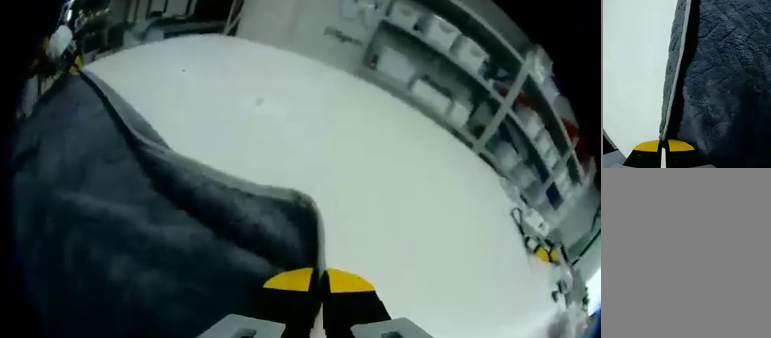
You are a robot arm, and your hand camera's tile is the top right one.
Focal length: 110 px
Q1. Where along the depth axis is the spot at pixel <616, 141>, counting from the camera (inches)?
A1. 8.7 in

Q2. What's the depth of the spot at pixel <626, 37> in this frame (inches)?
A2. 7.7 in

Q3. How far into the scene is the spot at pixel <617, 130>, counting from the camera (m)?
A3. 0.213 m

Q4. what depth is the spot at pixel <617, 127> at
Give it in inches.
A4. 8.3 in

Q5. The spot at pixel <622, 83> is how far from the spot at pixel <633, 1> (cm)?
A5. 21.2 cm

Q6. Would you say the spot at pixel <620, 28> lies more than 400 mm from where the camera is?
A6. no

